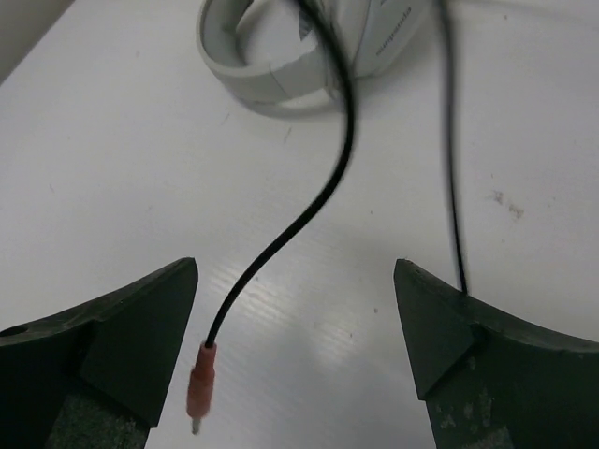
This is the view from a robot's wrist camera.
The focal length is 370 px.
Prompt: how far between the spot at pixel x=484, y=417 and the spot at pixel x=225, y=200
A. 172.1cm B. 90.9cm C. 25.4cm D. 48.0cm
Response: C

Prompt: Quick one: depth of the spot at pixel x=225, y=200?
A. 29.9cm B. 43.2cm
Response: A

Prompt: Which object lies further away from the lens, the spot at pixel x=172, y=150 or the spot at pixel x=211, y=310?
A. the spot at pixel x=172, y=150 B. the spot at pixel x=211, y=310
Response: A

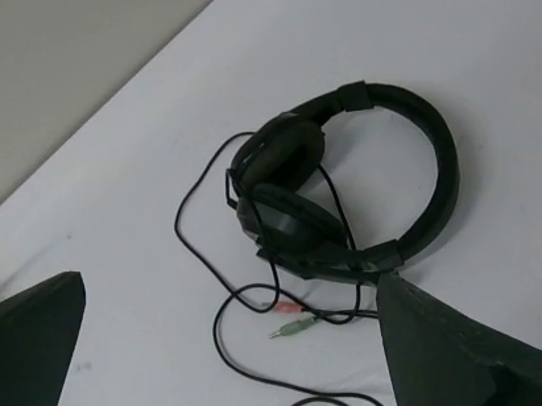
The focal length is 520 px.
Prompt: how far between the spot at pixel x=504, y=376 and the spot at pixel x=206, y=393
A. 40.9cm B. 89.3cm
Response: A

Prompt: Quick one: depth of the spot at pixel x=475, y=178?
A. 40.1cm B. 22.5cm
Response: A

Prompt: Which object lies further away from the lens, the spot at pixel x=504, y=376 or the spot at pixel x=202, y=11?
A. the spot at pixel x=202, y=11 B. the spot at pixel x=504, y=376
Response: A

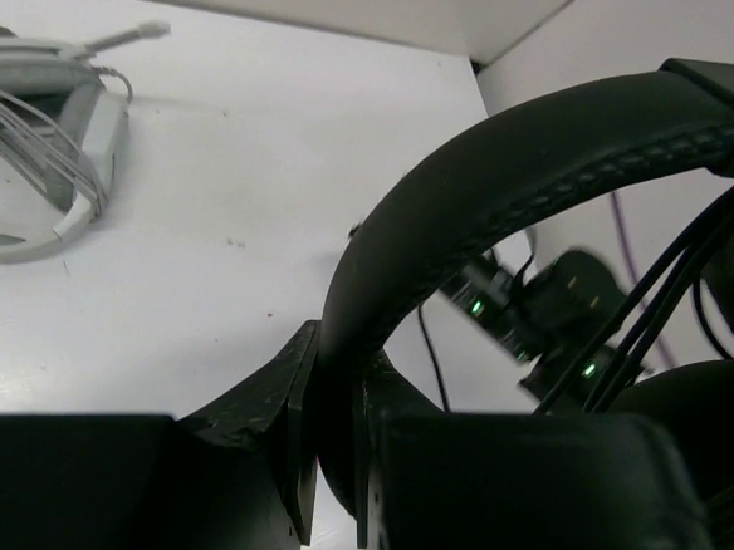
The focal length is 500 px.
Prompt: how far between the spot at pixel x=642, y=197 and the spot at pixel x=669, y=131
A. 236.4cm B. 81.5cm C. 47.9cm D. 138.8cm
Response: B

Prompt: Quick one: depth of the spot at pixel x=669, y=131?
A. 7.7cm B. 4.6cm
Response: A

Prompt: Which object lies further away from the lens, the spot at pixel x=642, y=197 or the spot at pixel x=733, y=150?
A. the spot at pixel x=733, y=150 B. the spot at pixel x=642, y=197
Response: B

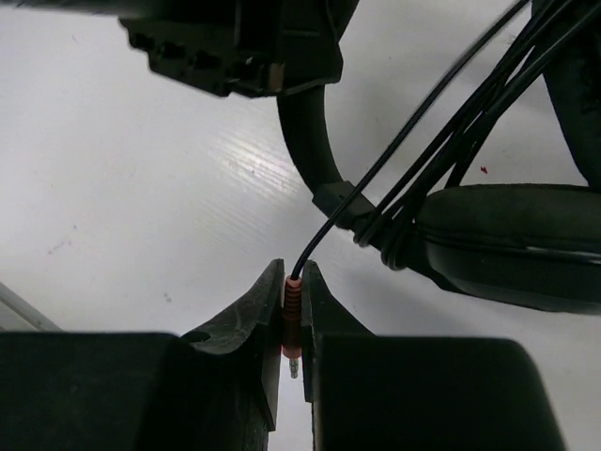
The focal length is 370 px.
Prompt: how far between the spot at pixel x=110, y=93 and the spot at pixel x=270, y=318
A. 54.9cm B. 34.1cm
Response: B

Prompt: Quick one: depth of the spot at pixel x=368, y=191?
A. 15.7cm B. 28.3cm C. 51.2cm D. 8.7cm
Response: B

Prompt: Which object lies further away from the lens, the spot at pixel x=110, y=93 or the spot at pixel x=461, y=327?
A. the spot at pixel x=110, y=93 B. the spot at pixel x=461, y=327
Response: A

